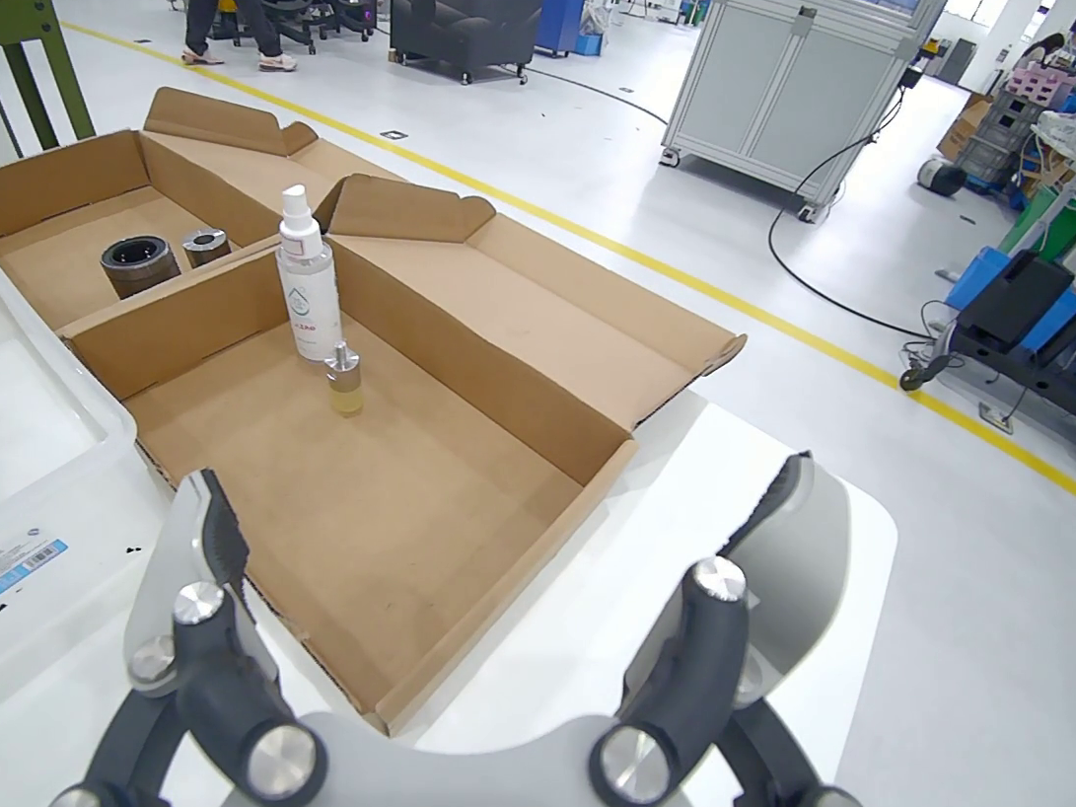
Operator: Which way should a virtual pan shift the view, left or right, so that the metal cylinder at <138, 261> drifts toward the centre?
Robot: Left
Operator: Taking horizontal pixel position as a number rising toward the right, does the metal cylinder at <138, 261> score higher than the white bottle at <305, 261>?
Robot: No
